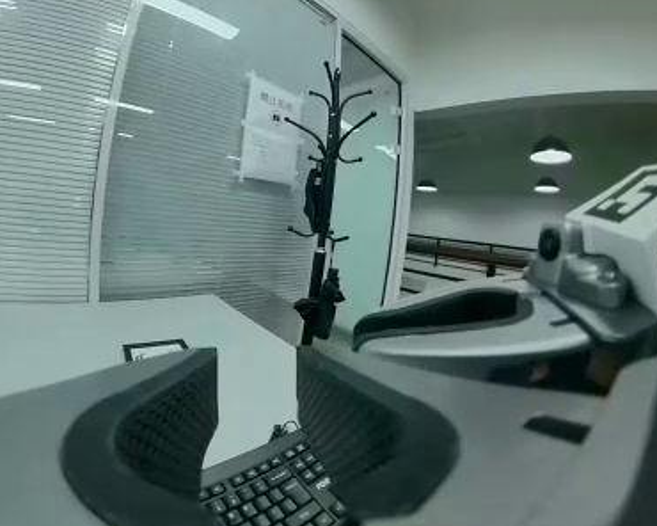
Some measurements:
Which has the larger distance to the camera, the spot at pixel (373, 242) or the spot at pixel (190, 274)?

the spot at pixel (373, 242)

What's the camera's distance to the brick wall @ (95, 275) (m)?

I can't see the brick wall here.

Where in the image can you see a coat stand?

(318, 201)

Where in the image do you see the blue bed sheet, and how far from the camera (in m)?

I don't see the blue bed sheet anywhere in the frame.

